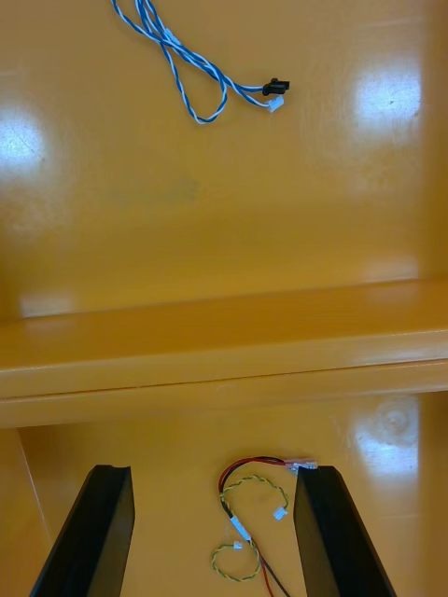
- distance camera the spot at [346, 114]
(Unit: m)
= 0.196
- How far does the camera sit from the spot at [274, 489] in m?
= 0.264
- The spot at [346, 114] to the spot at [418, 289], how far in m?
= 0.105
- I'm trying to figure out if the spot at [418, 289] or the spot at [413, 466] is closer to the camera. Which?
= spot at [418, 289]
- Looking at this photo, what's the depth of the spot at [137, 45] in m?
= 0.189
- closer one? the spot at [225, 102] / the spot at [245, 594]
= spot at [225, 102]
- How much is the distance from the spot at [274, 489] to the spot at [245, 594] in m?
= 0.107
